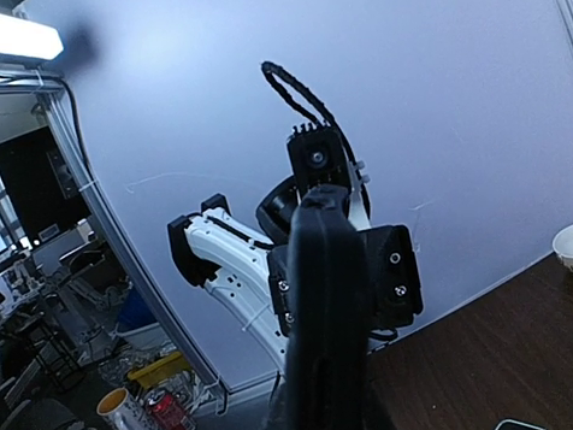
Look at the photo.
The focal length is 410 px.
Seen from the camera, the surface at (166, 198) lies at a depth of 727 millimetres.
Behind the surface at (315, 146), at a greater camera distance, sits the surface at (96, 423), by 2041 millimetres.
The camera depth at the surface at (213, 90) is 680 millimetres.
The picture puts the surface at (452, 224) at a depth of 760 millimetres.
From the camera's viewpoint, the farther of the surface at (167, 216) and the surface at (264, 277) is the surface at (167, 216).
